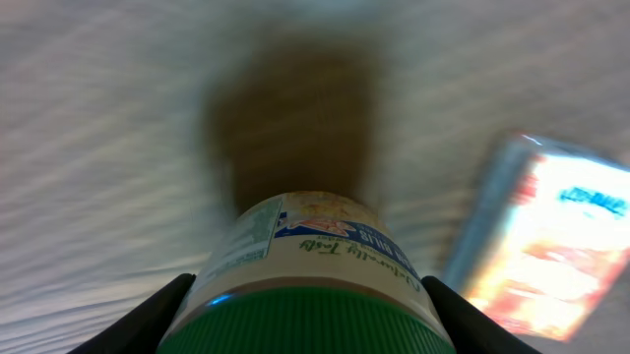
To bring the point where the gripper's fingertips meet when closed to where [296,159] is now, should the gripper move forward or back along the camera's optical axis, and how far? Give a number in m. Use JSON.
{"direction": "forward", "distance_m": 0.031}

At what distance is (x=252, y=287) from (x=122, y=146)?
89 mm

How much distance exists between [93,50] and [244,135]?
0.191 feet

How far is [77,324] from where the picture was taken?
0.16 metres

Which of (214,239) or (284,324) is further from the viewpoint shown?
(214,239)

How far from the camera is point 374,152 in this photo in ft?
0.41

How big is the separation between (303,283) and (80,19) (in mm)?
113

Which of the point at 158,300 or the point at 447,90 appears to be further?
the point at 447,90

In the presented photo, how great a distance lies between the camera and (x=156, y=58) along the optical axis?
0.361 feet

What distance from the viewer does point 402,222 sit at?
13.8cm

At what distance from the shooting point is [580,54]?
11.3 centimetres

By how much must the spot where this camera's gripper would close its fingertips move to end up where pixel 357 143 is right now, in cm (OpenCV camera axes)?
(1.8, -4.7, 2.9)

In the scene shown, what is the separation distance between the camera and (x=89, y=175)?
126 millimetres

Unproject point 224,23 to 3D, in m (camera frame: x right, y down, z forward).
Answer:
(-0.029, -0.051, 0.106)

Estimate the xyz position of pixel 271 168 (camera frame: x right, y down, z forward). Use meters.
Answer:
(-0.016, -0.003, 0.127)

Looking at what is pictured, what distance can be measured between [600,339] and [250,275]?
0.20m

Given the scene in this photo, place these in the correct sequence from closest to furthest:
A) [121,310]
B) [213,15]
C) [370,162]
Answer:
[213,15], [370,162], [121,310]

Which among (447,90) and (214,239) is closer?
(447,90)

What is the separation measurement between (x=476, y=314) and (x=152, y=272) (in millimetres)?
134

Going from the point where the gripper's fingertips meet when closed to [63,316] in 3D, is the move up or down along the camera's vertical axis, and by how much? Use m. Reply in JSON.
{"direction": "down", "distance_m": 0.034}

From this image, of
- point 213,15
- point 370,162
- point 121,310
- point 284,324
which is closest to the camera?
point 284,324

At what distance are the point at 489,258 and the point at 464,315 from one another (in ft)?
0.25

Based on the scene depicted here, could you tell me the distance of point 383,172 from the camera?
12.9cm

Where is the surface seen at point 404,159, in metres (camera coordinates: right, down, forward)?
(0.036, -0.006, 0.127)

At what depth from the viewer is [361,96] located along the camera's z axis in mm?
117

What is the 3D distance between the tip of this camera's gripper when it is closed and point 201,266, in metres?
0.07

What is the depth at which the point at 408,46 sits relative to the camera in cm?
11.1
